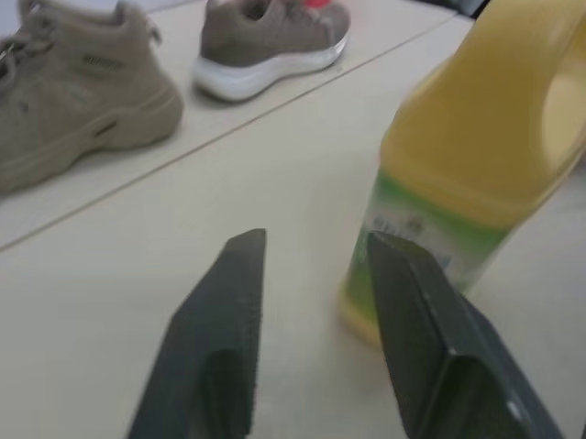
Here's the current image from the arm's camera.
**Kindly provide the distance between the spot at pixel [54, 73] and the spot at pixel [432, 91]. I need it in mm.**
224

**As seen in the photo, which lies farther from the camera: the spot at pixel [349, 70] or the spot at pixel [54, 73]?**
spot at pixel [349, 70]

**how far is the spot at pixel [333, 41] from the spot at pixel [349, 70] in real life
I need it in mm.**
36

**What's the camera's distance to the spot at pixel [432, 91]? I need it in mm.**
101

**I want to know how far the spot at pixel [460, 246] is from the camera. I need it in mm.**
118

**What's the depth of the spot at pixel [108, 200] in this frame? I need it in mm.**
239

